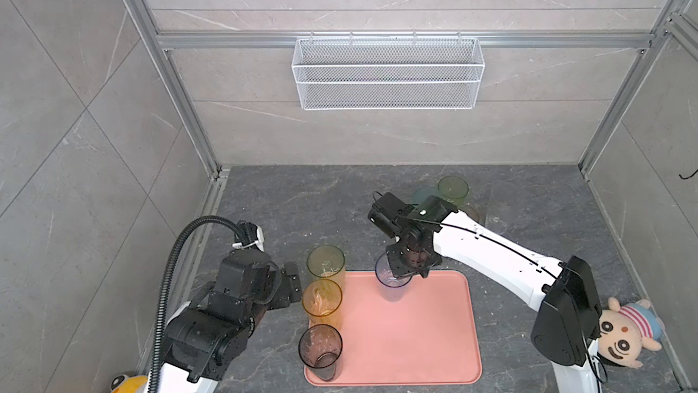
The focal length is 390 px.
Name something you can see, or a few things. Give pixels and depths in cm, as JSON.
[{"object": "pink tray", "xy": [359, 338], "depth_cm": 93.9}, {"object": "tall green glass", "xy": [322, 258], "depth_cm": 86.3}, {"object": "tall dark grey glass", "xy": [319, 351], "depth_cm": 83.7}, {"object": "white wire basket", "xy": [340, 81], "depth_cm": 95.7}]
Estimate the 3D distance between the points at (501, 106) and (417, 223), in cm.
65.0
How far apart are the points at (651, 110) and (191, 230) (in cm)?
106.4
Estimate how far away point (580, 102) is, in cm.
110.2
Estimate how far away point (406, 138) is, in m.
1.189
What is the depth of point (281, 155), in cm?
124.2
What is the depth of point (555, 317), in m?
0.484
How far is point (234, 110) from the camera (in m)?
1.114
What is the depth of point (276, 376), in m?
0.835
